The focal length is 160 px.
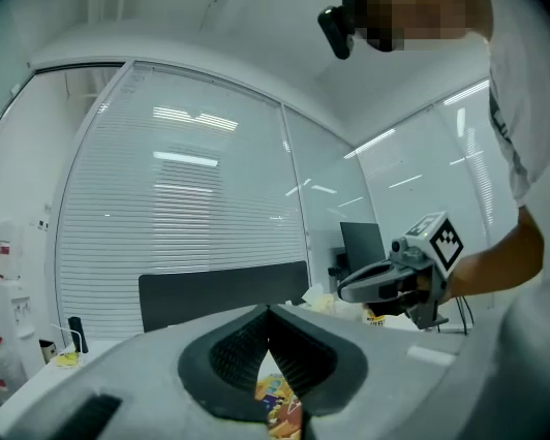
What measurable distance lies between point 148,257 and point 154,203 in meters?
0.222

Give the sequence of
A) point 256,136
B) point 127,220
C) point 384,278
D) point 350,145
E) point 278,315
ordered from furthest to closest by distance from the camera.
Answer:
point 350,145 > point 256,136 > point 127,220 > point 384,278 > point 278,315

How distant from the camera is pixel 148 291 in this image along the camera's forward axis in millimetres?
422

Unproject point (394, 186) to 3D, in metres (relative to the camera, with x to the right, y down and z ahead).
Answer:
(1.379, -0.403, 1.563)

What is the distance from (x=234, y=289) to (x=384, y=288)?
0.576m

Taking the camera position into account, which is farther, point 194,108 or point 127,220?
point 194,108

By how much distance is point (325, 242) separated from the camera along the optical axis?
1069mm

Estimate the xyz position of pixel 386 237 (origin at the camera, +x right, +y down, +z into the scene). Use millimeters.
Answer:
(1298, 183, 1613)

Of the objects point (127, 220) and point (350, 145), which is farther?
point (350, 145)

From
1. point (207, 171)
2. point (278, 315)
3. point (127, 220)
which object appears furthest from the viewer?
point (207, 171)

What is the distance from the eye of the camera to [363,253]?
1.032 meters

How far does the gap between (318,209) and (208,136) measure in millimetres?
861

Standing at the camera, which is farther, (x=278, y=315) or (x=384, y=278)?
(x=384, y=278)

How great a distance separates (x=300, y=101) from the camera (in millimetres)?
1476

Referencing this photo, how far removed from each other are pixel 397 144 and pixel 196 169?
2096mm

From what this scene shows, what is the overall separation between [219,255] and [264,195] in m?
0.414

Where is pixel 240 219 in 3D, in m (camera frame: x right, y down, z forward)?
(-0.169, -0.003, 0.749)

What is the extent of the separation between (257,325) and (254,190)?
80.4cm

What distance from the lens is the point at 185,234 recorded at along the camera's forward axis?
0.586m

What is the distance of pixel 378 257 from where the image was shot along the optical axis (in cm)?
114.8

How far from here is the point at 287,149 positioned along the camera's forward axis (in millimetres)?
1121

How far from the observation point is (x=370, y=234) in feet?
3.837

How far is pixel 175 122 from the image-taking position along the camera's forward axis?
2.237 ft
